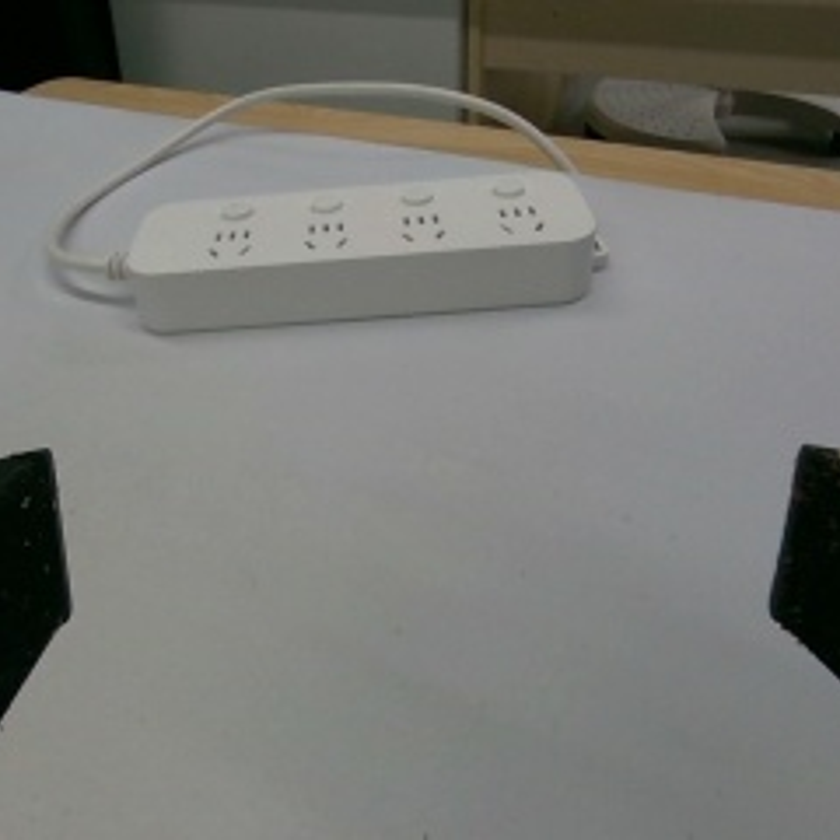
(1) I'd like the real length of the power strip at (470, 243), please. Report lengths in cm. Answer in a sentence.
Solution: The longest visible dimension of the power strip at (470, 243) is 19.5 centimeters.
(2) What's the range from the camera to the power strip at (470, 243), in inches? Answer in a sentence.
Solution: The camera sees the power strip at (470, 243) at a depth of 12.4 inches.
